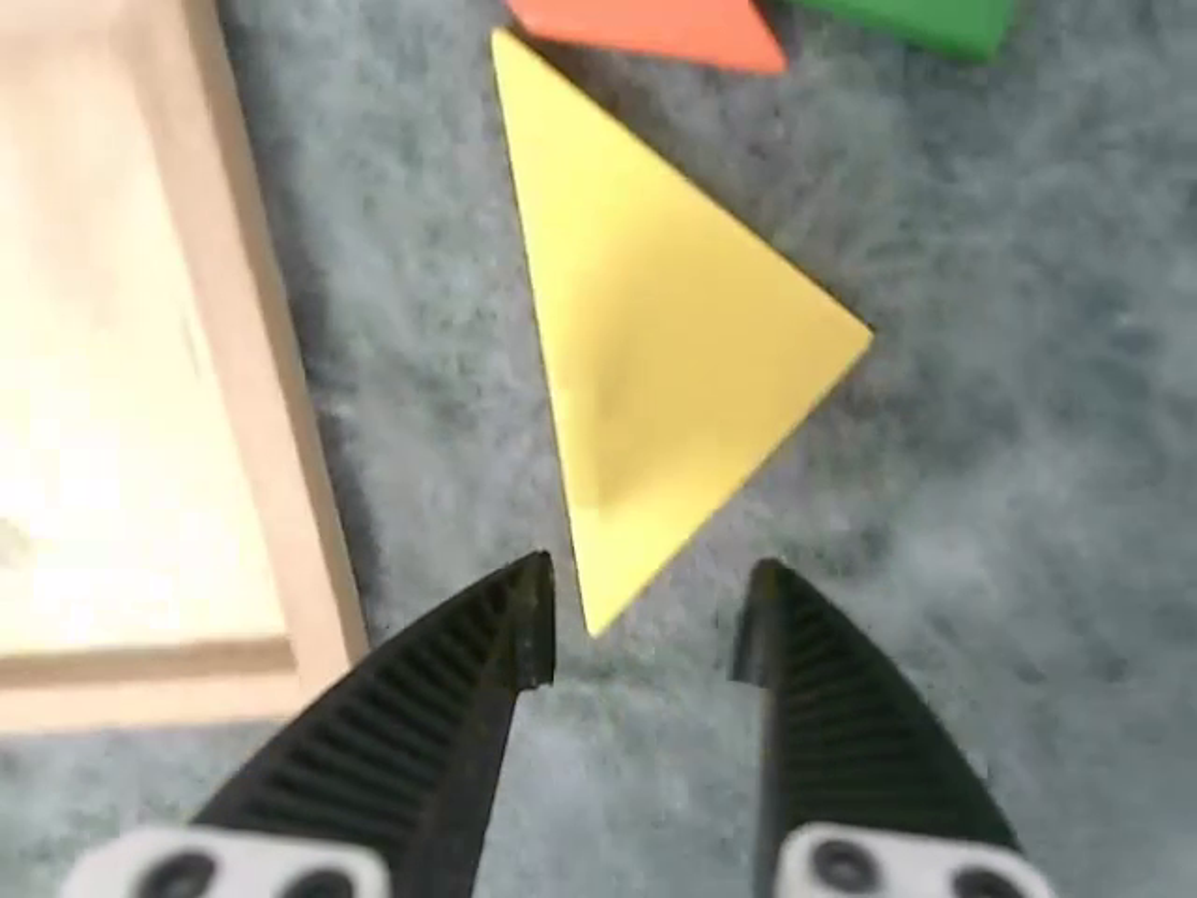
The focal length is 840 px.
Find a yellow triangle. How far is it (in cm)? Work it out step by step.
Location: (687, 345)
Opposite edges: (540, 333), (817, 287)
Size in pixels = sqrt((817 - 540)**2 + (333 - 287)**2) = 281 px
Physical size ~ 4.3 cm
Depth = focal length * physical size / size in pixels = 840 * 4.3 / 281 = 12.9 cm
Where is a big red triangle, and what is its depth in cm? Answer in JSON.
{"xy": [721, 32], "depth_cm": 11.2}
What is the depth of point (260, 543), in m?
0.150
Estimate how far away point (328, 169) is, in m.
0.128
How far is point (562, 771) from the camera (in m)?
0.165
